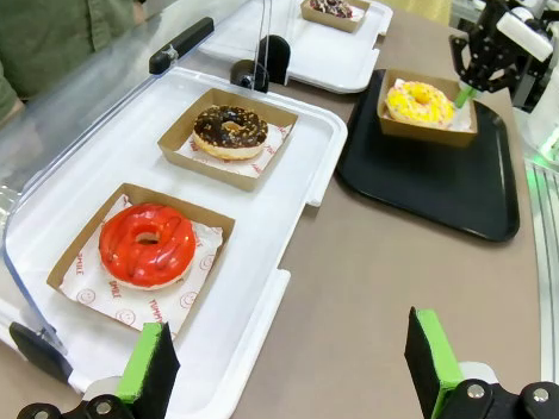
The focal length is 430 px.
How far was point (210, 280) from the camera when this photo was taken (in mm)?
402

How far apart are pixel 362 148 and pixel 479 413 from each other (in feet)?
1.719

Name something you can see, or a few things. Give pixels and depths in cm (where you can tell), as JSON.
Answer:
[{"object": "red-iced donut", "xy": [147, 244], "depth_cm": 38.2}, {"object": "clear lid", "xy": [91, 100]}, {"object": "dark sprinkled donut", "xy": [229, 127], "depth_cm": 52.0}]

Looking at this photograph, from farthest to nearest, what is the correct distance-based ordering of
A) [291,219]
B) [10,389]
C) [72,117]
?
[291,219]
[10,389]
[72,117]

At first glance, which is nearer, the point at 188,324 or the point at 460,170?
the point at 188,324

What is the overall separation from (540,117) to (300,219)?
776mm

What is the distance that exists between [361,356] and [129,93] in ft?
0.984

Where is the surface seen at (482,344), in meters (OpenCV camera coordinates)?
(0.213, 0.142, 0.406)

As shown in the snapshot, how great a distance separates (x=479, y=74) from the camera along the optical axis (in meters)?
0.577

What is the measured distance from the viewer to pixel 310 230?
473mm

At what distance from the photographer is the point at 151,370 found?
0.367 feet

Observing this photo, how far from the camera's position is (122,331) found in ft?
1.163

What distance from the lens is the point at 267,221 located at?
0.465m

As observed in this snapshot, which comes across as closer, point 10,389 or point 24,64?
point 10,389

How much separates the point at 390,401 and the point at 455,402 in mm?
302

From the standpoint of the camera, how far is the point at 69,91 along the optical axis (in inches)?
10.87

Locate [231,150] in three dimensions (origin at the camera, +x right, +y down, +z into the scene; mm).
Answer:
(-55, -68, 496)

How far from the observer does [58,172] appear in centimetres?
46.3
